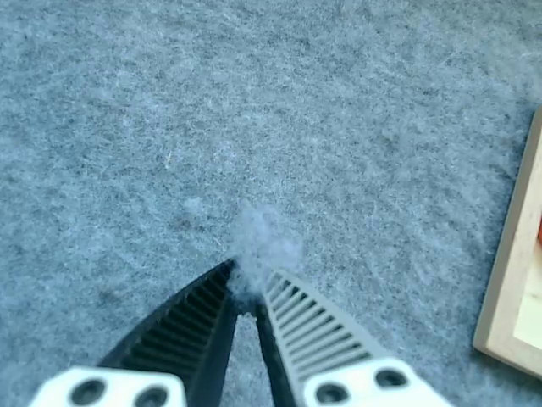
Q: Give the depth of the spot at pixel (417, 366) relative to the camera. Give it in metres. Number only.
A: 0.145
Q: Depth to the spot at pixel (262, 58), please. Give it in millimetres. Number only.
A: 169
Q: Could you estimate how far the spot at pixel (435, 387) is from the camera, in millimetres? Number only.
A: 144
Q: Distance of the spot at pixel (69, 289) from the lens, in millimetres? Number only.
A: 135
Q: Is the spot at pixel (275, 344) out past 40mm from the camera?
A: Yes.
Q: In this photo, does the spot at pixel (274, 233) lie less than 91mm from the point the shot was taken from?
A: No.
